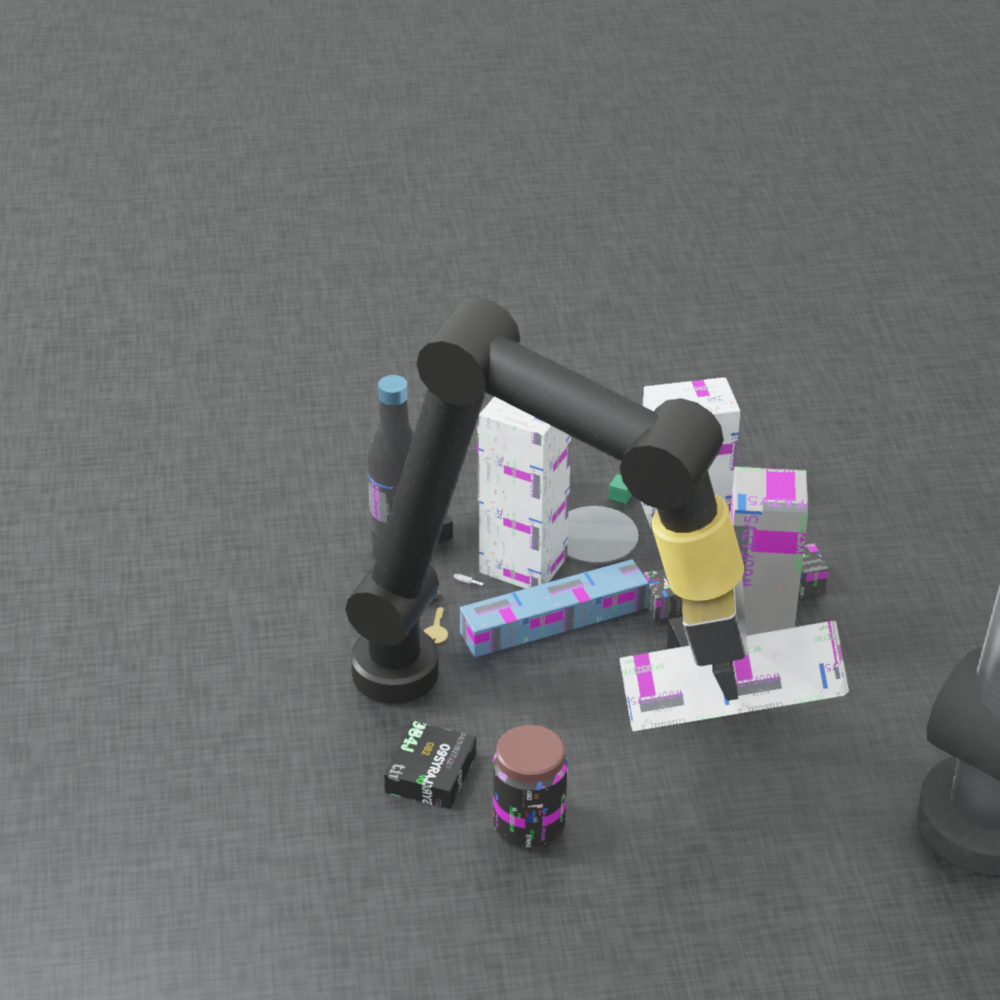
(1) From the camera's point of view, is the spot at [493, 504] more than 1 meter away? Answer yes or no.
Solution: Yes.
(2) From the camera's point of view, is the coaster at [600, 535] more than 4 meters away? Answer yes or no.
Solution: No.
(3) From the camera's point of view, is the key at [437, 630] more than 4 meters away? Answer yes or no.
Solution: No.
